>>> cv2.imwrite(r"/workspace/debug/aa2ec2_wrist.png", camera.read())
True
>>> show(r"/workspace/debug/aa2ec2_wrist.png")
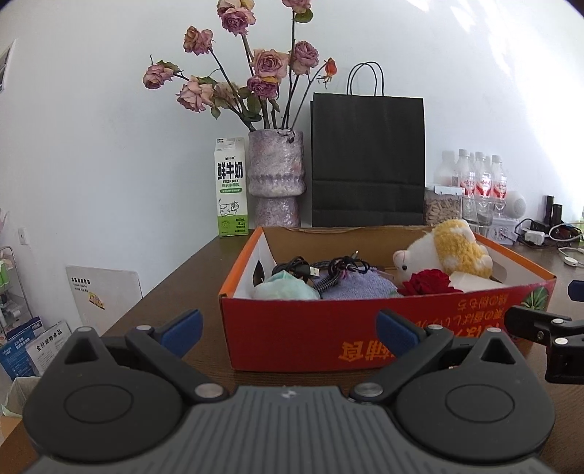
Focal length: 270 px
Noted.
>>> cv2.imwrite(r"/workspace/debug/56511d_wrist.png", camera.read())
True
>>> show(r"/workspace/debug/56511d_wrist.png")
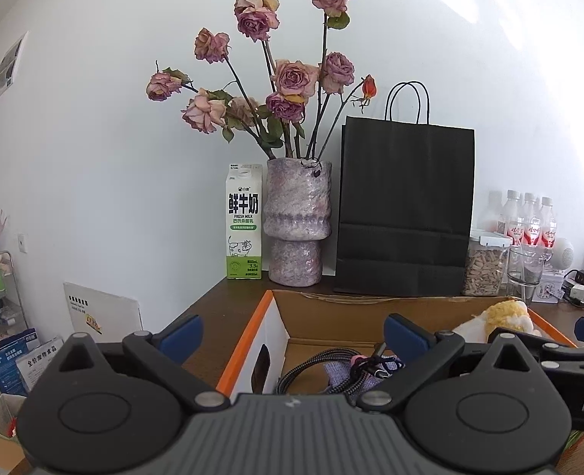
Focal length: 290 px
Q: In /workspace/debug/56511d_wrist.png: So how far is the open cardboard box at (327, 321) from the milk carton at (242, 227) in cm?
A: 29.2
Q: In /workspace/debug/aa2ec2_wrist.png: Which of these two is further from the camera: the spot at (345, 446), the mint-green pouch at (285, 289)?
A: mint-green pouch at (285, 289)
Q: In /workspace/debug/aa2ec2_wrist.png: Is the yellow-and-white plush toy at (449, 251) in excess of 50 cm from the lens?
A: Nope.
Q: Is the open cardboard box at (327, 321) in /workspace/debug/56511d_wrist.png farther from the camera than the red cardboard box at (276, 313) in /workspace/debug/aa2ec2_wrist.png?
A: Yep.
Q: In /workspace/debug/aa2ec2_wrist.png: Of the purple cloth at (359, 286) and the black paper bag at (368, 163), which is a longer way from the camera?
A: black paper bag
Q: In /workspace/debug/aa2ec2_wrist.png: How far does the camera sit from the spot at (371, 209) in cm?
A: 57.8
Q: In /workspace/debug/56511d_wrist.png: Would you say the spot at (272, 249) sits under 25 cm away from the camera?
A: Nope.
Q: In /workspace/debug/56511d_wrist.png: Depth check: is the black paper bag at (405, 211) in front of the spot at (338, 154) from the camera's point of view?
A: Yep.
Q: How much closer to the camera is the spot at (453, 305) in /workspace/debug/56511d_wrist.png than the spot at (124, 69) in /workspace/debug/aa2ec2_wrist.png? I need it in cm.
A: 30.8
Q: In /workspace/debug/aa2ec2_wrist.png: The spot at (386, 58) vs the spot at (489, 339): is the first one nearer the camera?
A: Nope.
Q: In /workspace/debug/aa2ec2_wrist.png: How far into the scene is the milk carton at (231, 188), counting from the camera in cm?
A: 61.1
